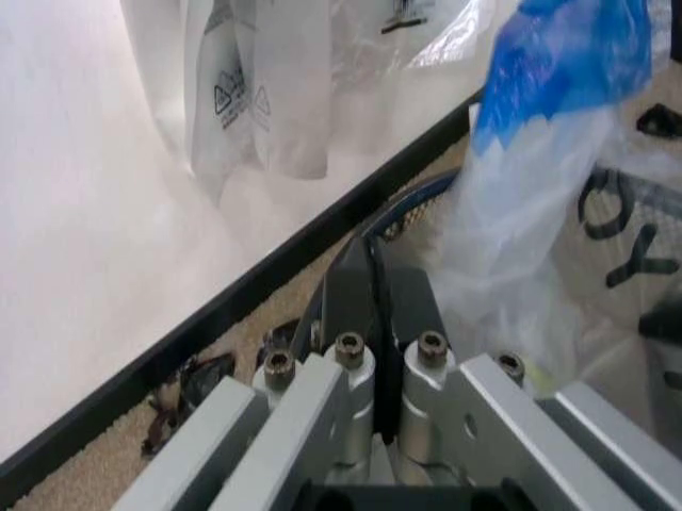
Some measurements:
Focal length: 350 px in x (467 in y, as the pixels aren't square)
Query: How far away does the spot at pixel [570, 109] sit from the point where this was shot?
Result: 14.2 centimetres
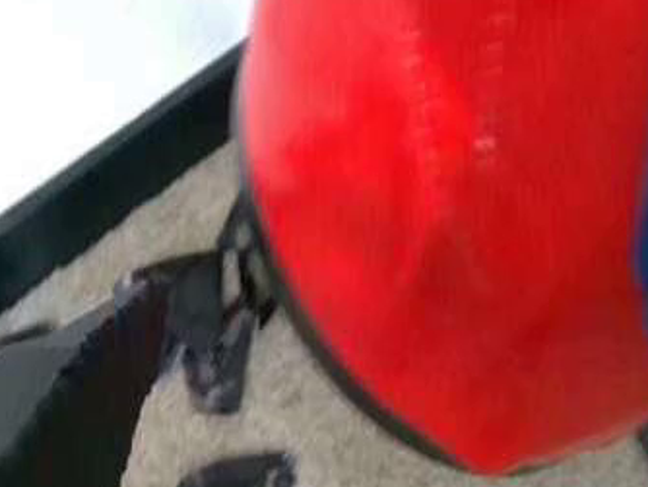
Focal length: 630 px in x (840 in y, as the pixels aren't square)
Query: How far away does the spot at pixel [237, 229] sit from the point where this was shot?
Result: 43.8 centimetres
